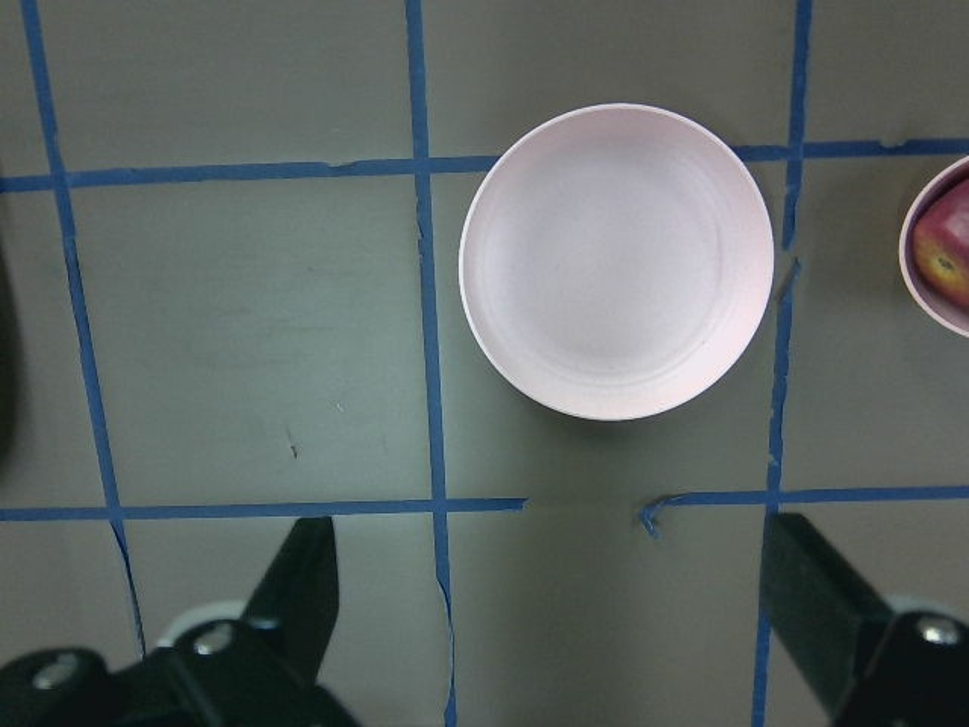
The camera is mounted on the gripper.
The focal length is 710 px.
For someone facing the lens head-on, which arm, left or right, would have to reach across their body to touch the apple?

Right

Pushing the apple leftward: does that bring it nearer the image centre?

Yes

